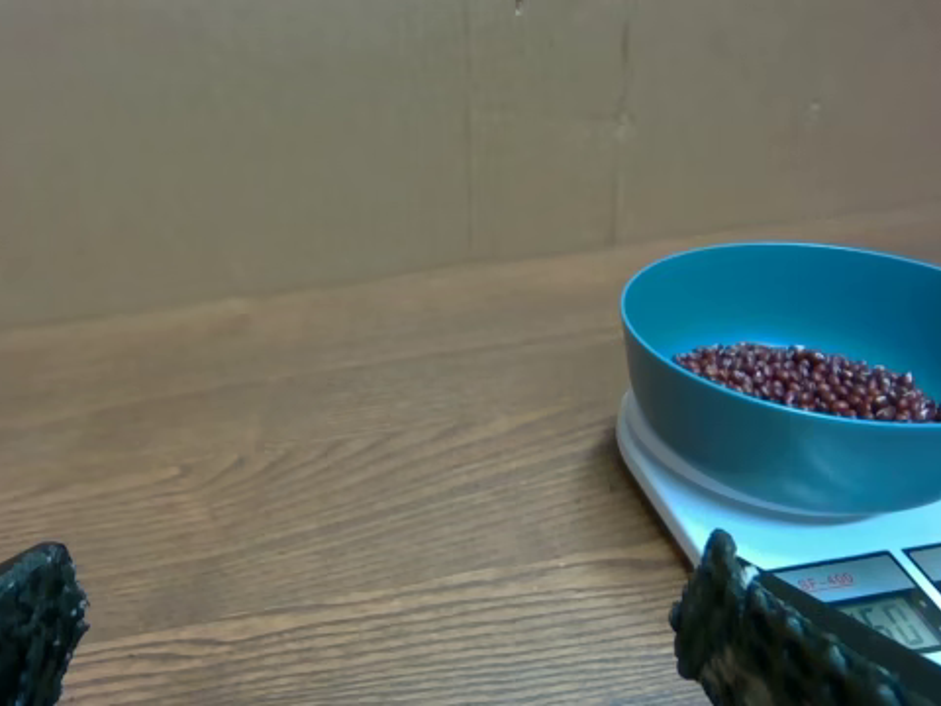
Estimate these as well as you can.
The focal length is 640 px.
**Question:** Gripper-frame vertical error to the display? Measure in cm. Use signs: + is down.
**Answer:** +12.6

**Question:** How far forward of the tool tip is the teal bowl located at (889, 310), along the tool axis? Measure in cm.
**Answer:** 23.1

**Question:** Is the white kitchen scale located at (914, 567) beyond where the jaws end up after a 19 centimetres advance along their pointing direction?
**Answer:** No.

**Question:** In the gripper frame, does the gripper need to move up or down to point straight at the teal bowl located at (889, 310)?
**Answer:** down

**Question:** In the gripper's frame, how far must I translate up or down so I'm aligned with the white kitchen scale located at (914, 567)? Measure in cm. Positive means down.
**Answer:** +12.0

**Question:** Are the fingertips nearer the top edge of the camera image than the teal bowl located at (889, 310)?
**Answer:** No.

